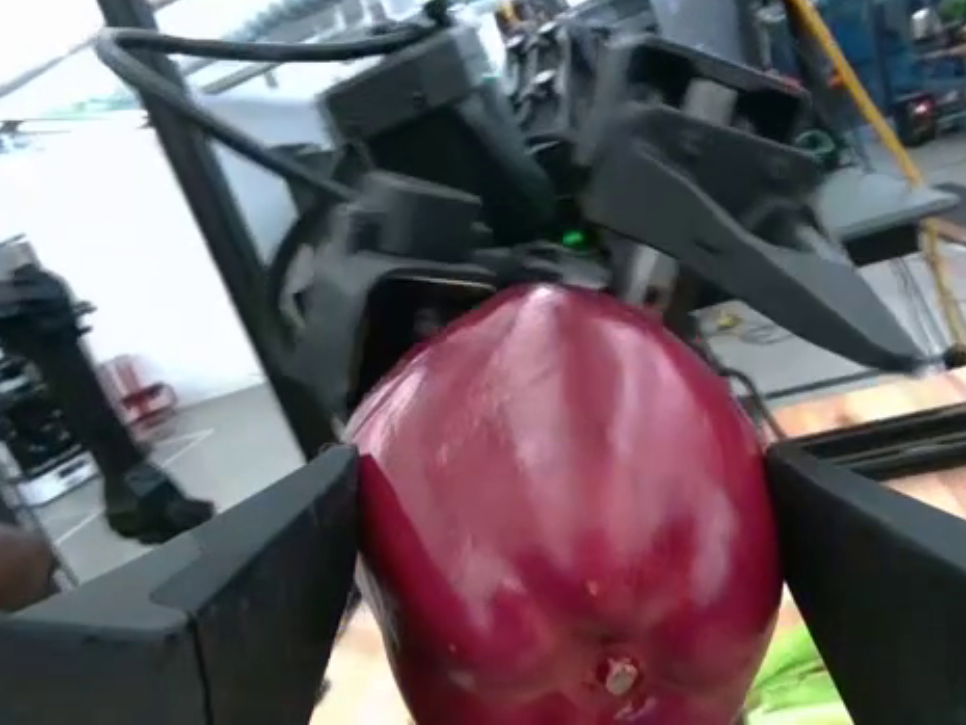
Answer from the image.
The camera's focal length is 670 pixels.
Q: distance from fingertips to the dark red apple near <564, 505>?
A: roughly 24 millimeters
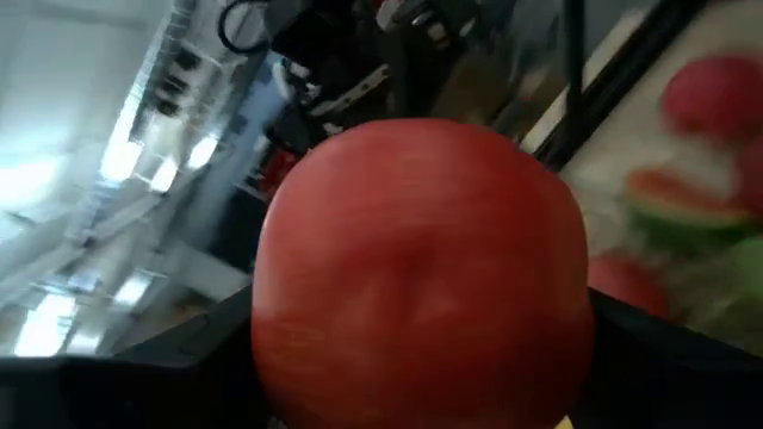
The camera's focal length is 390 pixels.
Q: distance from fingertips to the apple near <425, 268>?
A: roughly 48 millimeters
